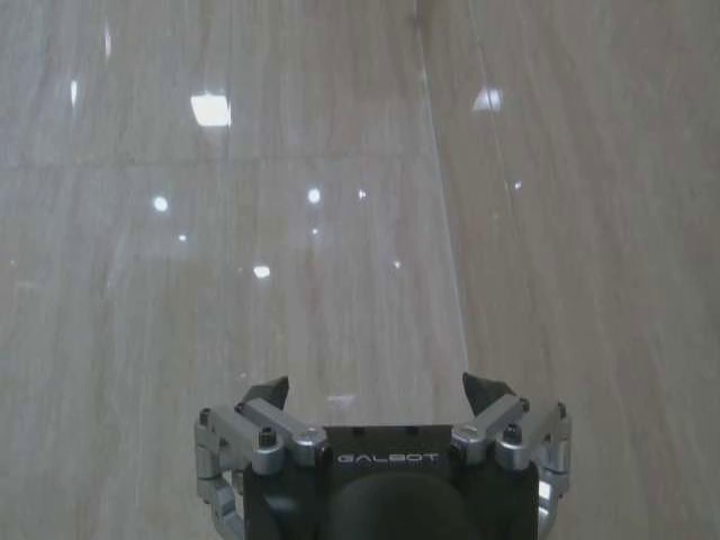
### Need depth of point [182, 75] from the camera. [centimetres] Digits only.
85.6

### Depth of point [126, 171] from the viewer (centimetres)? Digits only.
77.9

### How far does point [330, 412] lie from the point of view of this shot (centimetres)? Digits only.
64.1

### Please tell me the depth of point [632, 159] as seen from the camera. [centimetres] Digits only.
31.5

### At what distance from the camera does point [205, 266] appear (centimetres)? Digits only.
72.9

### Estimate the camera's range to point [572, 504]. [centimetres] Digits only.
42.6

